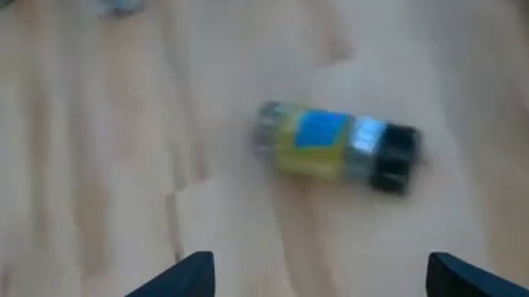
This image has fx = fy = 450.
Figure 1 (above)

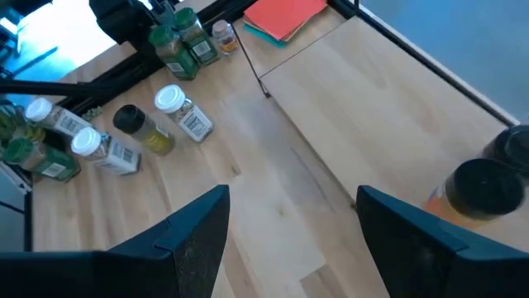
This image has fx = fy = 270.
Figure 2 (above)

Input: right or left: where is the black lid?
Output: left
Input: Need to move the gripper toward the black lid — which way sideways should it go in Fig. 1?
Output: right
